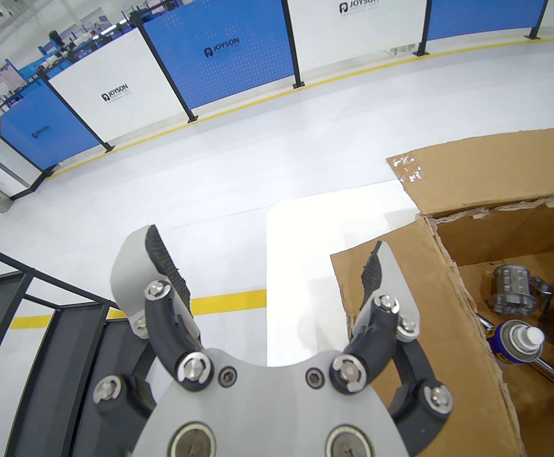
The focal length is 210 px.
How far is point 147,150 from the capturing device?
2.519 m

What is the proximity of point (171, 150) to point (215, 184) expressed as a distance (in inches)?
40.47

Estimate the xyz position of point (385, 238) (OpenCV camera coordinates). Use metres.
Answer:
(0.144, 0.006, 0.253)

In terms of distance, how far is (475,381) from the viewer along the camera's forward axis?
0.496 ft

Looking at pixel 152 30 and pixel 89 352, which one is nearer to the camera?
pixel 89 352

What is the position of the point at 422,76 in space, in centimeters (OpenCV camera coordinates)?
(156.8, -160.6, 197.5)

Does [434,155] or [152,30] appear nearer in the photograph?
[434,155]

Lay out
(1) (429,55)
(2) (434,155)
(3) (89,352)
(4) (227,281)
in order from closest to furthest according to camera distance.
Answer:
(2) (434,155), (3) (89,352), (4) (227,281), (1) (429,55)

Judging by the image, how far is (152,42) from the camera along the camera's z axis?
2014 millimetres

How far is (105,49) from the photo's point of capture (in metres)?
2.015

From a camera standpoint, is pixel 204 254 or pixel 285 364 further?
pixel 204 254

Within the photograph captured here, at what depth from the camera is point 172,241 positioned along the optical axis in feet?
5.002

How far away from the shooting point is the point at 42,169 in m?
3.129

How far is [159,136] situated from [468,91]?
3.347 meters

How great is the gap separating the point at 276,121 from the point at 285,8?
3.523ft

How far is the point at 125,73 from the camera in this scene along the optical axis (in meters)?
2.223

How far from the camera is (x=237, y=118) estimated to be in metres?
2.378

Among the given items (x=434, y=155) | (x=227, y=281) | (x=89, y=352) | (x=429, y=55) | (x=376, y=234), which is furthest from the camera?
(x=429, y=55)

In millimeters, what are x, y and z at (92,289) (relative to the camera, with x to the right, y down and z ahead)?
(-1298, 413, 1473)

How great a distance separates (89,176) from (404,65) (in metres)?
4.039

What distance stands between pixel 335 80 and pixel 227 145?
4.919 feet

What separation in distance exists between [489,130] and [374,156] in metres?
0.863

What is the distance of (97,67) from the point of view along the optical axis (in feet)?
7.014
